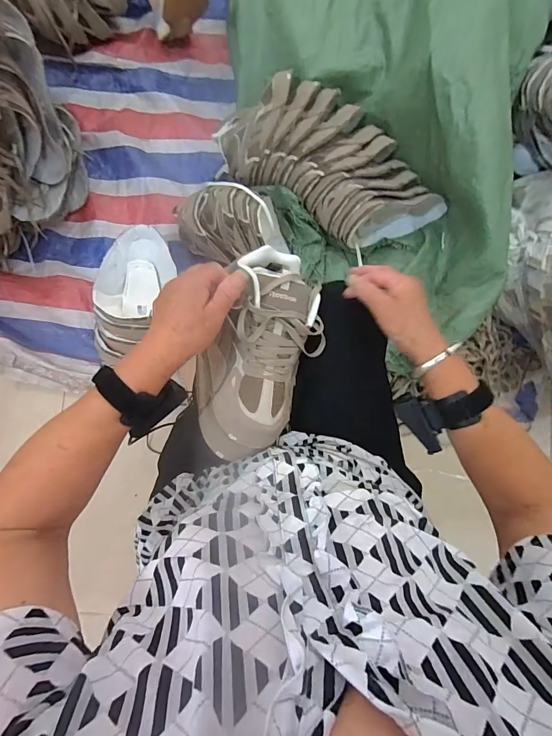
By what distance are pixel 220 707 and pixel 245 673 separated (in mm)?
19

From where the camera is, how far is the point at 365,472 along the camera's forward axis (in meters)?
0.414

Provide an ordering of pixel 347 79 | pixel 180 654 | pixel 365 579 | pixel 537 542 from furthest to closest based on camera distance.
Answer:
pixel 347 79 → pixel 537 542 → pixel 365 579 → pixel 180 654

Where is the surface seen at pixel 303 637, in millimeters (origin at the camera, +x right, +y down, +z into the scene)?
(15, 148, 193)

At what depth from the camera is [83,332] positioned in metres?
0.808

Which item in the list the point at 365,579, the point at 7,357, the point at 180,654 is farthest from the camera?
the point at 7,357

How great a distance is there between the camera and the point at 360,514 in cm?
28.1

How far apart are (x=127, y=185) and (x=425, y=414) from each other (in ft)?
2.869

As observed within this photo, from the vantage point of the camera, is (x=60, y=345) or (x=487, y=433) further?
(x=60, y=345)

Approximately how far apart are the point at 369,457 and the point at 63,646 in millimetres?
336

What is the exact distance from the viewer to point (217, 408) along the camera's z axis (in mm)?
398

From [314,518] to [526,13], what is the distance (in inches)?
36.46

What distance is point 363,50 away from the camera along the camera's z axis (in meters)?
0.695

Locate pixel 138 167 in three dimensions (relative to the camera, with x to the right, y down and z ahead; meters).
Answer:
(-0.344, -0.503, 0.843)

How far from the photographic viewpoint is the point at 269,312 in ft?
1.281

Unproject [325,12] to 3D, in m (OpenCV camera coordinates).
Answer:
(0.101, -0.724, 0.683)

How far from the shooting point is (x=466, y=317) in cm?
74.0

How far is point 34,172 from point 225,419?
74.4cm

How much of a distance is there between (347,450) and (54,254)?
32.52 inches

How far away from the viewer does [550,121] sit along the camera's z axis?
0.724 meters

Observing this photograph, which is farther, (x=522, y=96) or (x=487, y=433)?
(x=522, y=96)

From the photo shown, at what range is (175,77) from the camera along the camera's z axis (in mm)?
872

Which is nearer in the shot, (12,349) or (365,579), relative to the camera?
(365,579)
